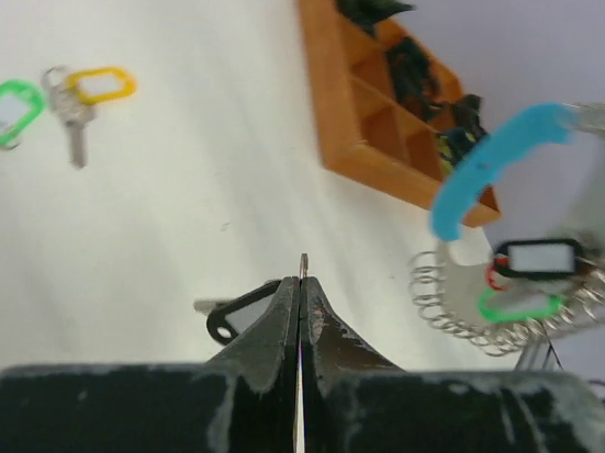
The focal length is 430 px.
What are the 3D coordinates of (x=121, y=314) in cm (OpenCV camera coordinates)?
(-10.0, 4.9, 23.7)

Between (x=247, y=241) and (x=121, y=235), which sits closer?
(x=121, y=235)

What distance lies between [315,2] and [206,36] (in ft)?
0.563

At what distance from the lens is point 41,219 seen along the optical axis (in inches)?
8.84

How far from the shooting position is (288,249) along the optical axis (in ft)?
1.149

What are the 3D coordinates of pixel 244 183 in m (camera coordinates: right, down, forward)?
(-0.046, -0.034, 0.341)

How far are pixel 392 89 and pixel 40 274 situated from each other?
42.0 centimetres

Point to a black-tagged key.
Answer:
[239, 310]

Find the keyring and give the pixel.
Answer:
[530,286]

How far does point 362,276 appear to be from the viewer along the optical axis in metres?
0.411

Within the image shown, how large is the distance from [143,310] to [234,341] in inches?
6.92

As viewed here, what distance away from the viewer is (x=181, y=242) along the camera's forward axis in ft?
0.922

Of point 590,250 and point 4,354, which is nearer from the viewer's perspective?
point 4,354

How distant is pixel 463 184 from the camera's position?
11.04 inches

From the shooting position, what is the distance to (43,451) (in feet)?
0.098

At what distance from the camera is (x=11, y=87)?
23.8 centimetres

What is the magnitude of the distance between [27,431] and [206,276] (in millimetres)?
260

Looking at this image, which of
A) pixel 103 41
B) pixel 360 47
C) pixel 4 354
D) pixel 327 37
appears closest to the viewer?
pixel 4 354

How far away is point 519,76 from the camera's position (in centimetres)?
66.9
